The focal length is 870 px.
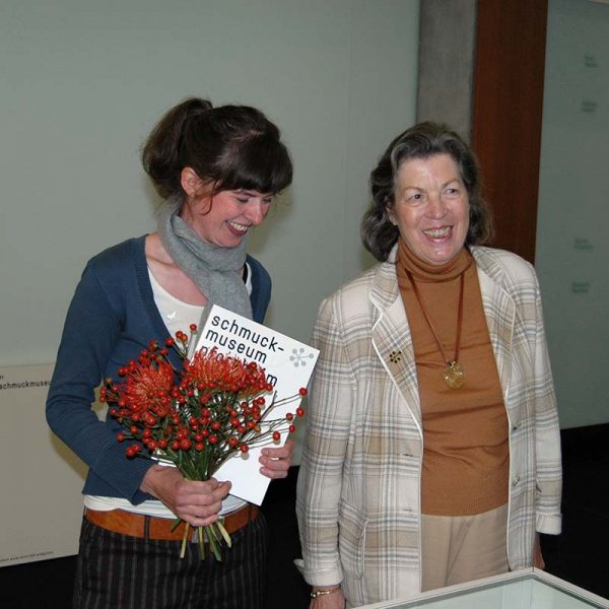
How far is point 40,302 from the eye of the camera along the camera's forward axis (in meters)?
4.17

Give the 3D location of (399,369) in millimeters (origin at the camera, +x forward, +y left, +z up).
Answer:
(2010, -218, -151)

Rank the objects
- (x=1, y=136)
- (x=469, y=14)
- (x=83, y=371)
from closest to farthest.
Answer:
(x=83, y=371) < (x=1, y=136) < (x=469, y=14)

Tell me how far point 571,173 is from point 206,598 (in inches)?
180

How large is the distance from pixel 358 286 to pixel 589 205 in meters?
4.19

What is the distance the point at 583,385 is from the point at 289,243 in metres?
2.49

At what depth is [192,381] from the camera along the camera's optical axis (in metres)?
1.54

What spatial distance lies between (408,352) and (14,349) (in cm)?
265

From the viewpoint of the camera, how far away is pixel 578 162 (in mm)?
5727

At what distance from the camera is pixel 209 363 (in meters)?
1.55

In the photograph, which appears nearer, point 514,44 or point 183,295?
point 183,295

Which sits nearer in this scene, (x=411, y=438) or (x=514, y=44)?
(x=411, y=438)

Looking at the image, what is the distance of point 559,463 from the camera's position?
2.20m

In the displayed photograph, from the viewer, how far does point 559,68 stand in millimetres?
5527

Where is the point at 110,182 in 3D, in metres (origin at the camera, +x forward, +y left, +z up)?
(4.28, 0.95, 0.60)

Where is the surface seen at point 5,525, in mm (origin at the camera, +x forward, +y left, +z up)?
(4078, 1395, -1030)

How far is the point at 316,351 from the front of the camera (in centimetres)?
183

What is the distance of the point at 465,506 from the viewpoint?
1.97m

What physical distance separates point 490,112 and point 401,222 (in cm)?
309

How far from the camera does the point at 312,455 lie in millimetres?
2074

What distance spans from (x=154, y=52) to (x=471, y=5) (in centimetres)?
181

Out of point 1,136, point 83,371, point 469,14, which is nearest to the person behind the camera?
point 83,371

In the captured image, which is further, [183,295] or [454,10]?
[454,10]
